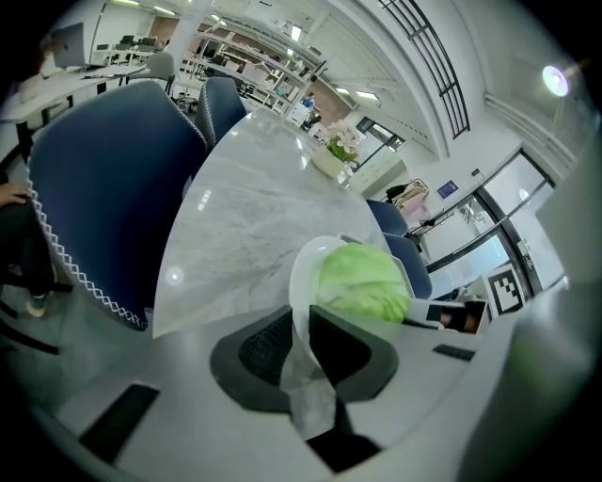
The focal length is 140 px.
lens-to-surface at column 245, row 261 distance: 16.5 centimeters
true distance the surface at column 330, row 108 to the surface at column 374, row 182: 391.7 centimeters
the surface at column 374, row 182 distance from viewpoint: 340.8 centimeters
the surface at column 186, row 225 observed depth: 14.1 centimeters
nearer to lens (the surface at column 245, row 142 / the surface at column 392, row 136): The surface at column 245, row 142
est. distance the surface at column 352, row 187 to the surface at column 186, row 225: 73.1 centimeters
